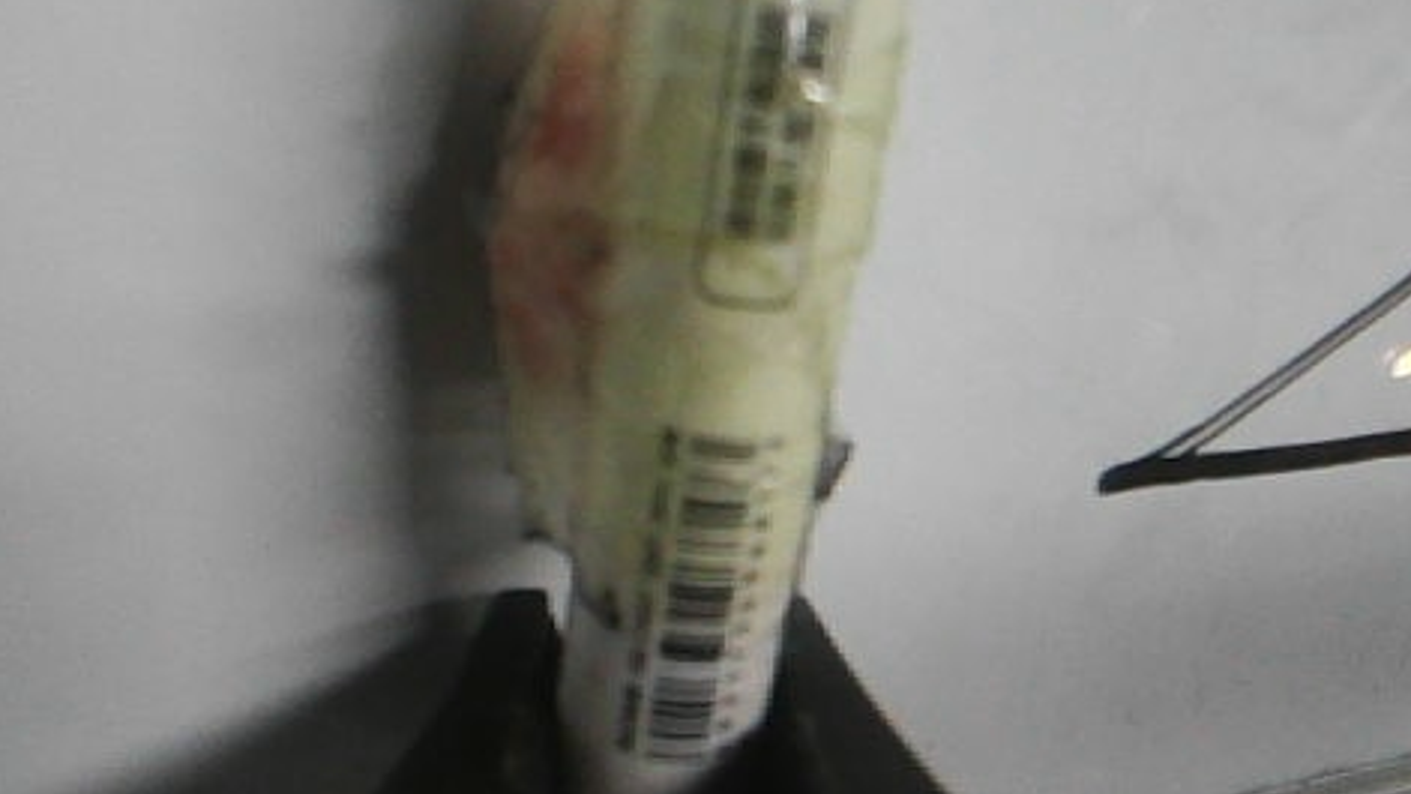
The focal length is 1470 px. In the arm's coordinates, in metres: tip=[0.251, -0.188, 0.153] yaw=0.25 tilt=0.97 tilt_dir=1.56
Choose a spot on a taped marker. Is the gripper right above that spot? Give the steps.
Taped marker: pixel (750, 196)
Spot straight below the gripper: (649, 702)
Error right in the image ≈ -0.019 m (measured parallel to the ground, though from here the point appears right of the landing spot)
Error up in the image ≈ 0.008 m
Image right, in the arm's axes = (cos(yaw), sin(yaw)) = (cos(0.25), sin(0.25)) = (0.969, 0.247)
Image up, in the arm's axes = (-sin(yaw), cos(yaw)) = (-0.247, 0.969)
Move = error right × image right + error up × image up = -0.019 × (0.969, 0.247) + 0.008 × (-0.247, 0.969) = (-0.020, 0.003) m
Target = tip + move = (0.251, -0.188) + (-0.020, 0.003) = (0.231, -0.185) m
Length of the move = √((-0.020)² + 0.003²) = 0.02022 m
Lined up (within 0.02 m)? 0.02022 ≥ 0.02, so no
